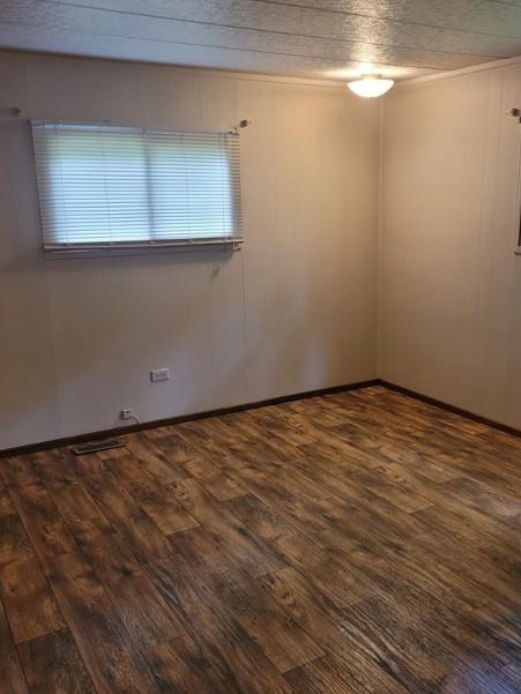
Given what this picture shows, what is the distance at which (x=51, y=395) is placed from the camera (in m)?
4.02

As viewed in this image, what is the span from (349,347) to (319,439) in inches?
48.2

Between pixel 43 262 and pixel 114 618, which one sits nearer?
pixel 114 618

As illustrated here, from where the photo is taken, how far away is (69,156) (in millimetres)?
3828

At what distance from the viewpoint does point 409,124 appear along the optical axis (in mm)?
4620

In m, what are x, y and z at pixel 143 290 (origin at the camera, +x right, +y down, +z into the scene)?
(-0.78, -0.38, 4.20)

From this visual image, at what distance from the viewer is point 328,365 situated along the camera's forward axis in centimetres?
507

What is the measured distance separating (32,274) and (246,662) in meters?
2.67

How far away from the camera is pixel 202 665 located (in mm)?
2104

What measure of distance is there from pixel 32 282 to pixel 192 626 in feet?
7.86

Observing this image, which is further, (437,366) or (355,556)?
(437,366)

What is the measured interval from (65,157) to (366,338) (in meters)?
2.72

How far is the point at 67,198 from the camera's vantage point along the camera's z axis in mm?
3857

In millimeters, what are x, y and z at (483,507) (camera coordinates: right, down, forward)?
(1149, 828, 3130)

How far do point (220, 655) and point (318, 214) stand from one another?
3.40 metres

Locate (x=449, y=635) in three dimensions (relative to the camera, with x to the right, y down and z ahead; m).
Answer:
(0.68, 1.04, 2.19)

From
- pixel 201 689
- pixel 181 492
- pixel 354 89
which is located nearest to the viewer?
pixel 201 689

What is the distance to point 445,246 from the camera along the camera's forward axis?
4.44m

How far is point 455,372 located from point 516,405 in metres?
0.58

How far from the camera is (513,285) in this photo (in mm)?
3941

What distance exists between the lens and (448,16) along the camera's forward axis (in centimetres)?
281

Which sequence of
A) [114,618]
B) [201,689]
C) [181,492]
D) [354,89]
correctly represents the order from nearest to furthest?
[201,689] < [114,618] < [181,492] < [354,89]

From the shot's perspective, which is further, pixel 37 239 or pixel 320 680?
pixel 37 239
